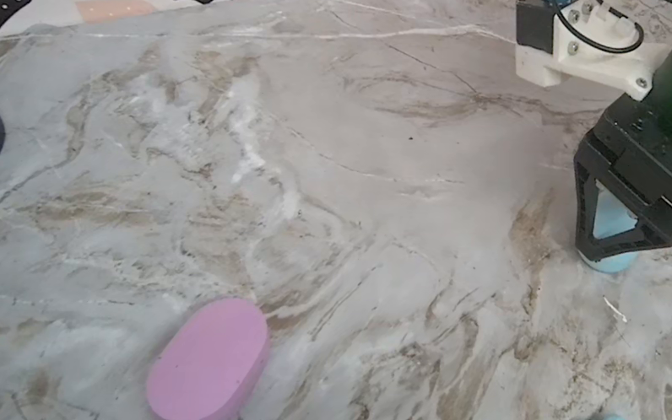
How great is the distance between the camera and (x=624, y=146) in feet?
0.813

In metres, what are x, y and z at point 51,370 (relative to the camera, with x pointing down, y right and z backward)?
(0.068, -0.127, -0.324)

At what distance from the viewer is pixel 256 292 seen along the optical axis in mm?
343

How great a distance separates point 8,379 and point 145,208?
0.337 feet

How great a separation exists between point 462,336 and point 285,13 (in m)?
0.328

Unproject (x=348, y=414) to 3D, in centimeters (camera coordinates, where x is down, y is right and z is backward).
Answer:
(9.2, 1.0, -29.7)

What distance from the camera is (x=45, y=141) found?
42.4 cm

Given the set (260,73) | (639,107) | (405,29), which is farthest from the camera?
(405,29)

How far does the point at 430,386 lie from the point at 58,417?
0.553 feet

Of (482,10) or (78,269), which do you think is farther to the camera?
(482,10)

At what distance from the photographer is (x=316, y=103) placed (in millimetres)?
442

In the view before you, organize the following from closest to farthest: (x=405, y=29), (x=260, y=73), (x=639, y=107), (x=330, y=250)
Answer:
(x=639, y=107) → (x=330, y=250) → (x=260, y=73) → (x=405, y=29)

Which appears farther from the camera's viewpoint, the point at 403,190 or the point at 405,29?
the point at 405,29

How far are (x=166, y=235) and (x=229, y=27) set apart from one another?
0.208 m

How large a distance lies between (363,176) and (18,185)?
20.2cm

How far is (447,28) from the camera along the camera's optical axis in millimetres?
505

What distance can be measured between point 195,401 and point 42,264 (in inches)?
5.30

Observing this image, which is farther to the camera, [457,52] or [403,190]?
[457,52]

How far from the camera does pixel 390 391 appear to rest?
0.990ft

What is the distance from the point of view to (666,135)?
0.243 m

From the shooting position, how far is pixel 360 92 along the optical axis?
0.449 meters

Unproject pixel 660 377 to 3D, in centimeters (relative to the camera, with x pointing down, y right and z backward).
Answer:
(8.9, 17.9, -29.2)

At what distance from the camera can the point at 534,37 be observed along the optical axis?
0.980 feet
